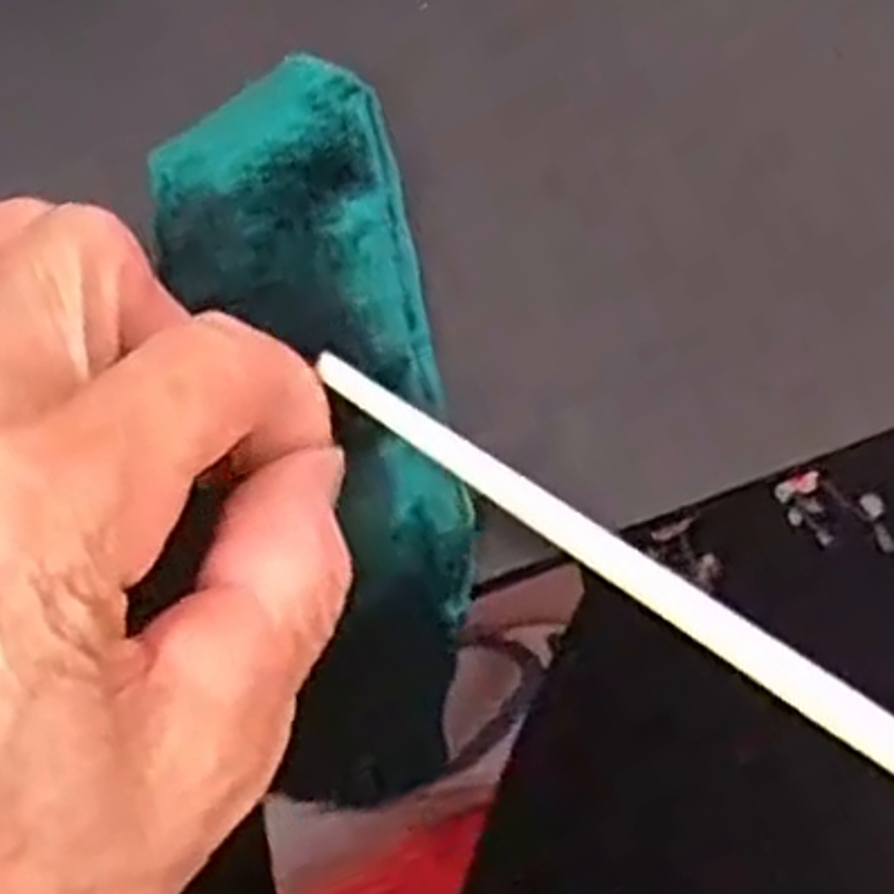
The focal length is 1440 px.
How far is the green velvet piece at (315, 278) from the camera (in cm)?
23.5
